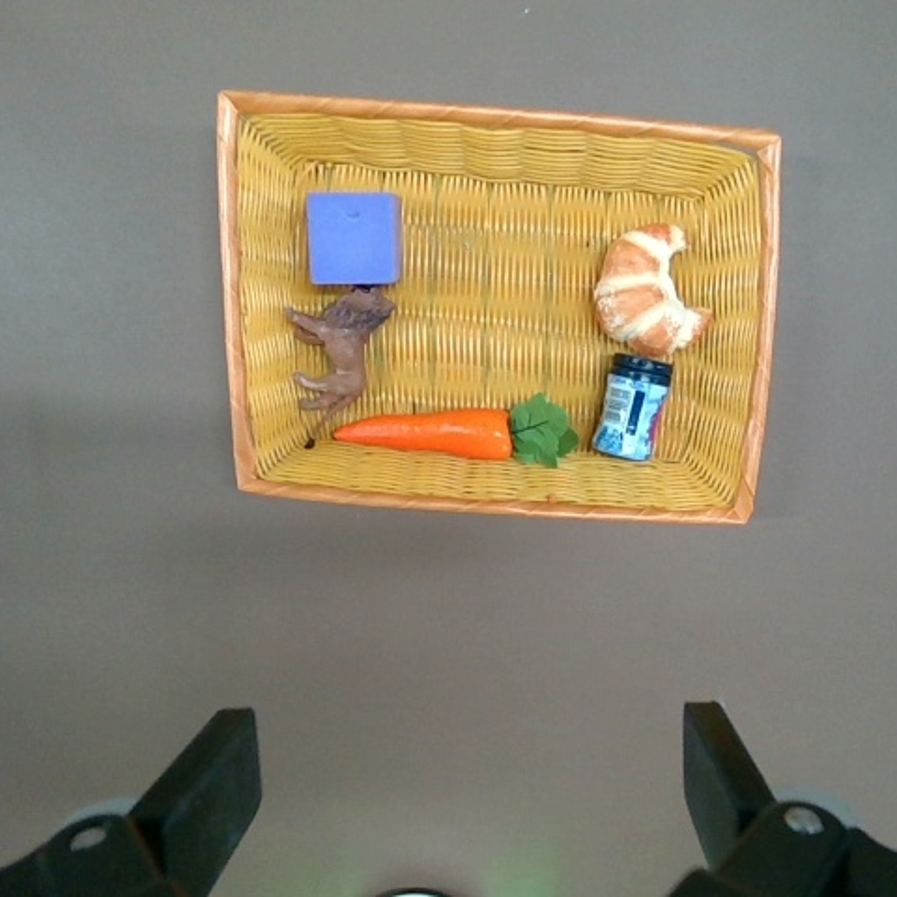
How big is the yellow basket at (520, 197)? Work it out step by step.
Actual size: about 39.3 cm
Edges: (225, 293), (771, 328)
Size in the image = sqrt((771 - 225)^2 + (328 - 293)^2) = 547 px
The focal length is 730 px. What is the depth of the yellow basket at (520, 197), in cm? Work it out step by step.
Distance = focal length * actual size / size in the image = 730 * 39.3 / 547 = 52.4 cm
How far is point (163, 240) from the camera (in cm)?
56.4
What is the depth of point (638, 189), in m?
0.557
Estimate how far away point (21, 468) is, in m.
0.588
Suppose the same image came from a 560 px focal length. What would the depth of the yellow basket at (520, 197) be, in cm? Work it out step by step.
Distance = focal length * actual size / size in the image = 560 * 39.3 / 547 = 40.2 cm
